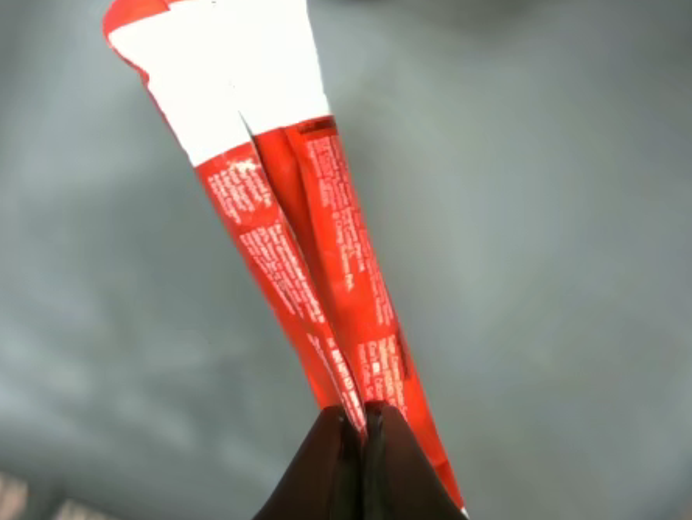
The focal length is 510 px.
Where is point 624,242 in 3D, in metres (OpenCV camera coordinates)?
(0.085, -0.005, 0.151)

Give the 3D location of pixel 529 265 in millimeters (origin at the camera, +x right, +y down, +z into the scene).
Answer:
(56, 2, 152)

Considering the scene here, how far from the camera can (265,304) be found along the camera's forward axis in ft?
0.504

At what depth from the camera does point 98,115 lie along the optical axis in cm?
13.9

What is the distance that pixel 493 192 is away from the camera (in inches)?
5.77

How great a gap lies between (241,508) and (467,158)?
0.133 m

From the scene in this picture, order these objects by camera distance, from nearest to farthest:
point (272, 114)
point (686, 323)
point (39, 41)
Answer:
point (272, 114) < point (39, 41) < point (686, 323)

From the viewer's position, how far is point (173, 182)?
14.4 cm

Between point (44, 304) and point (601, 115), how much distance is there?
0.172m

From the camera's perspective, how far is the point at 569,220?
0.149 m

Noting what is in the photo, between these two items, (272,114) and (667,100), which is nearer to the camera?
(272,114)

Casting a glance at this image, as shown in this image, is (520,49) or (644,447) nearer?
(520,49)

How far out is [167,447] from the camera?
16.5 cm

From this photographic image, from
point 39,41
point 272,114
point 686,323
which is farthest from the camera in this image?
point 686,323

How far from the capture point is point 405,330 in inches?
6.18

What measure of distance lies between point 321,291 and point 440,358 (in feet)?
0.286

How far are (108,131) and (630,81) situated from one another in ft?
0.485

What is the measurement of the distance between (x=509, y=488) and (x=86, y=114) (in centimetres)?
17.7

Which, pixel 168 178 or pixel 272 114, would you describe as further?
pixel 168 178

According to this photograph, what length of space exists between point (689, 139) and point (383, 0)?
0.322 ft

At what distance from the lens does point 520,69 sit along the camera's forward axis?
0.138 meters

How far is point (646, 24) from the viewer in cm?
13.6

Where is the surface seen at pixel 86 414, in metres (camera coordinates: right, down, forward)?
(-0.082, 0.049, 0.161)
